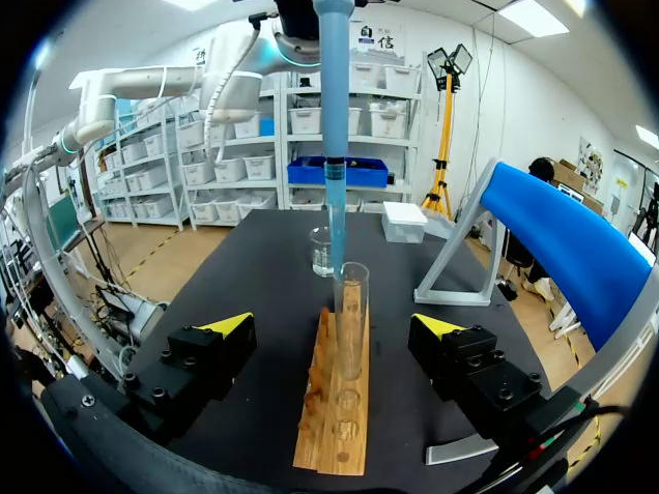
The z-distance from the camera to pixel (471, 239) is two hundred thirteen centimetres.
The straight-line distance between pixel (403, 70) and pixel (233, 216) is two hundred seven centimetres.
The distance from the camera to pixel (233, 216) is two hundred six centimetres.
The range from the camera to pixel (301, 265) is forty-seven centimetres.
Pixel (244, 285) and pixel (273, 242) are seventeen centimetres apart.
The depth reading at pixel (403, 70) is one hundred twenty-five centimetres.
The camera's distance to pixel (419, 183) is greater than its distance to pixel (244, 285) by one hundred seventy-eight centimetres.
